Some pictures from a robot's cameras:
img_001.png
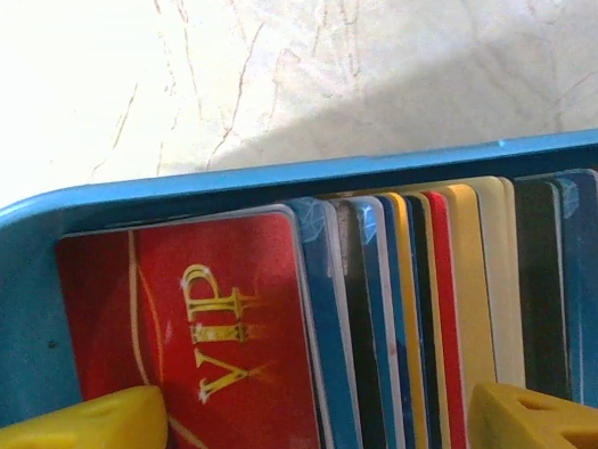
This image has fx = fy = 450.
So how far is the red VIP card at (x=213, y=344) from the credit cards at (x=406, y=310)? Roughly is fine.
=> 4 centimeters
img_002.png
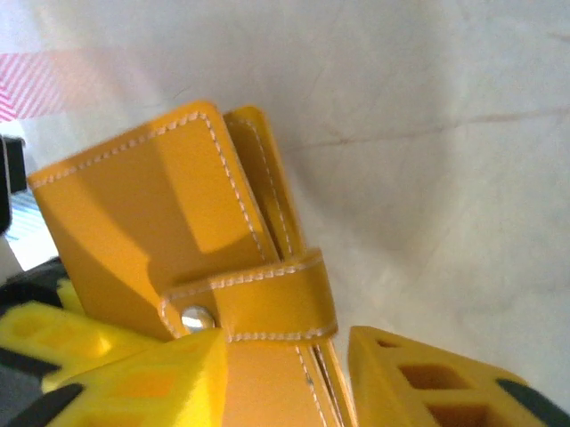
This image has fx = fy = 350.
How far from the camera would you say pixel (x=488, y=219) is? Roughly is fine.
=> 7 centimeters
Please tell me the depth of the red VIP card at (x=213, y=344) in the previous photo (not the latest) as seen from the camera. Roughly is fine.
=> 9 centimeters
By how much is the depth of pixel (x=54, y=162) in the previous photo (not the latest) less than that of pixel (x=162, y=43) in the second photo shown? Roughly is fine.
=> 2 centimeters
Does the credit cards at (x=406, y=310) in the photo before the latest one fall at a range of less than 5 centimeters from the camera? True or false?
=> false
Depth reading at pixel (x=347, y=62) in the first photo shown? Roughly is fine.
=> 12 centimeters
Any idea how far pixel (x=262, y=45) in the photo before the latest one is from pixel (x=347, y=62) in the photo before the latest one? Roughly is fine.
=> 2 centimeters
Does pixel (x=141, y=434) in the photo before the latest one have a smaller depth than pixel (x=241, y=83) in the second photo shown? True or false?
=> true
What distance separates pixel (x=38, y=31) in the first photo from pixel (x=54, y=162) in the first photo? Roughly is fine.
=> 3 centimeters
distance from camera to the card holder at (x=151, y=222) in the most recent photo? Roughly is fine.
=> 9 centimeters
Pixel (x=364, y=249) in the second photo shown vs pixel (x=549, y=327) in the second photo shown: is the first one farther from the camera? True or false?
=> true
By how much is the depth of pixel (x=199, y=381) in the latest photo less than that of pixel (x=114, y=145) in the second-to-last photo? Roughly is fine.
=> 4 centimeters
